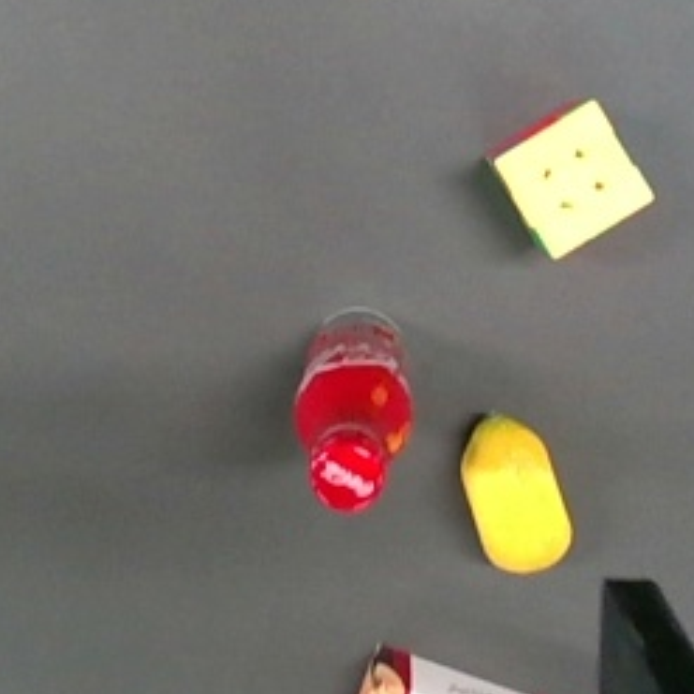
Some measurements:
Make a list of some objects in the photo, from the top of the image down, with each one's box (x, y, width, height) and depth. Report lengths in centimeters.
- yellow cube: [489, 98, 166, 160], 51.5 cm
- red bottle: [295, 309, 118, 202], 44.9 cm
- yellow mango: [461, 413, 112, 160], 54.1 cm

